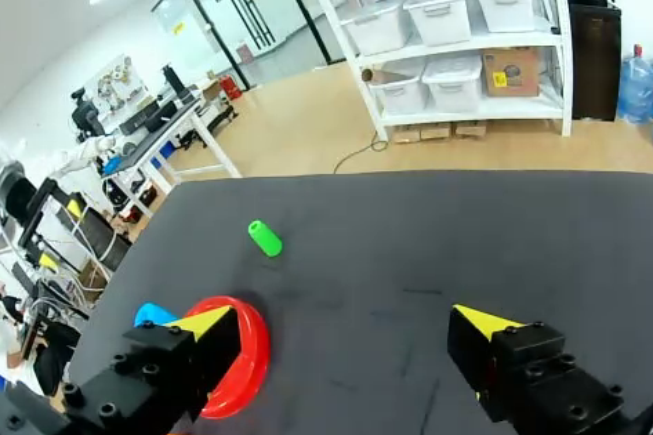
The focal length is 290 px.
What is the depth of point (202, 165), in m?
2.715
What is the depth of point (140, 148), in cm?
150.3
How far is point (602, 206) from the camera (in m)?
0.254
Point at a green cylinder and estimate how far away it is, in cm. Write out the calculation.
Pixel: (261, 232)
Endpoints: (252, 222), (278, 253)
Span in pixels = √((278 - 252)² + (253 - 222)²) = 40 px
Real span ≈ 5.7 cm
Depth = focal length · real span / span in pixels = 290 · 5.7 / 40 = 41.3 cm
